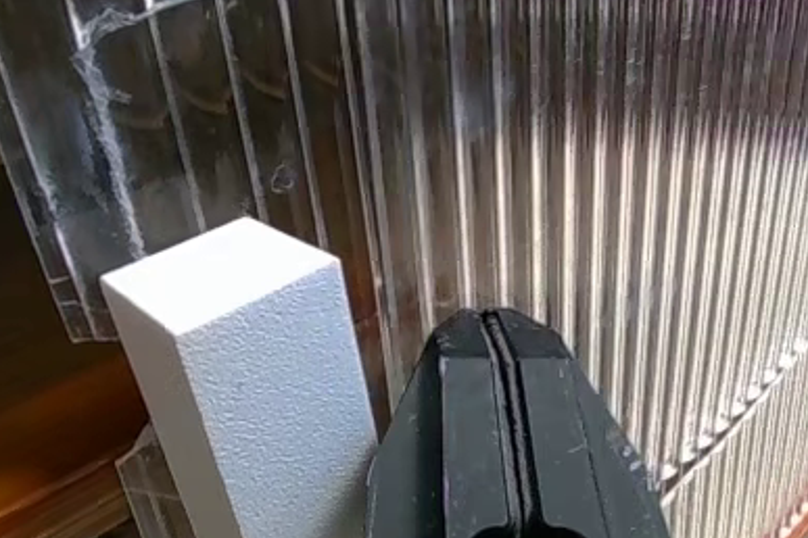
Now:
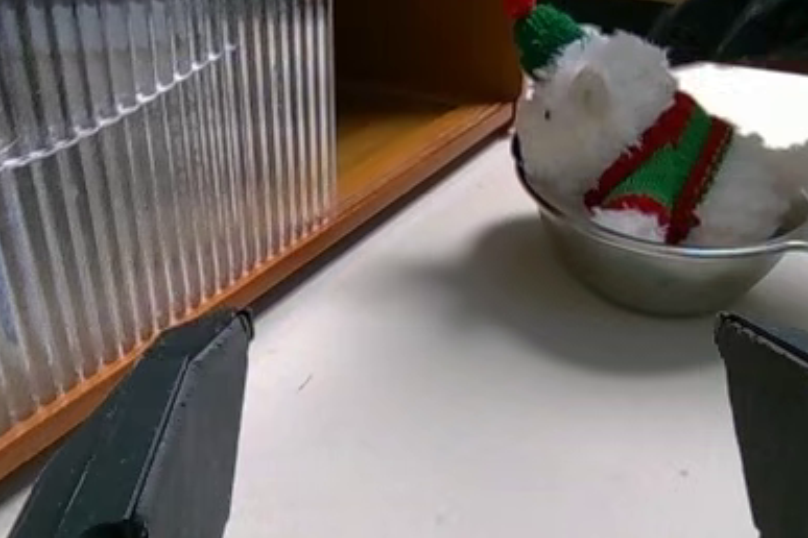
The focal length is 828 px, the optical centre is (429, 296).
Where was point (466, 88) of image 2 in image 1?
out of view
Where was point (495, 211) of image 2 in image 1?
out of view
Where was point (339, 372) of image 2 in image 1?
out of view
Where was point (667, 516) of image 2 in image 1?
out of view
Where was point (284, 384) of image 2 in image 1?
out of view
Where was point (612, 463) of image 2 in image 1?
out of view
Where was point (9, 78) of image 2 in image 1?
out of view
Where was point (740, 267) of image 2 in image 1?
out of view
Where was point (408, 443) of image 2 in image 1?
out of view
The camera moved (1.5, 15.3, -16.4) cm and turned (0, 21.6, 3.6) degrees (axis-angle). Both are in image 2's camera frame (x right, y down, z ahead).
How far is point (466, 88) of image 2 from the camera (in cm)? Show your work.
Match in image 1: out of view, so can't triangulate
Depth ≈ 51.0 cm
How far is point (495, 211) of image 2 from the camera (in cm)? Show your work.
Match in image 1: out of view, so can't triangulate
Depth ≈ 40.6 cm
